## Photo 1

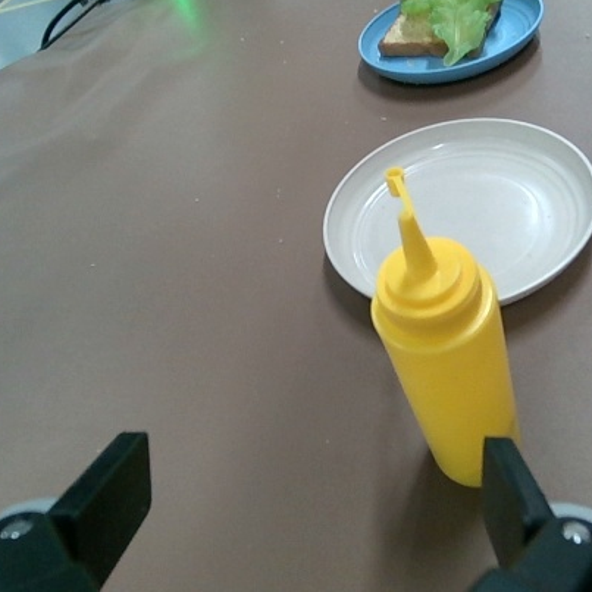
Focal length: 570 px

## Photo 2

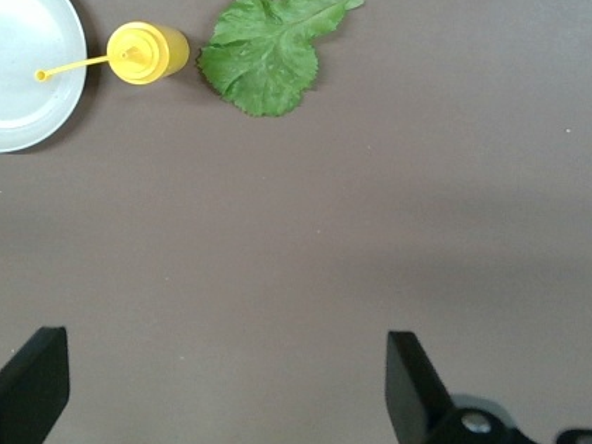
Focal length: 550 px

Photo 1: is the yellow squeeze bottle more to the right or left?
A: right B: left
A
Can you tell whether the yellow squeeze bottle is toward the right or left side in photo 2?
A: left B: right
A
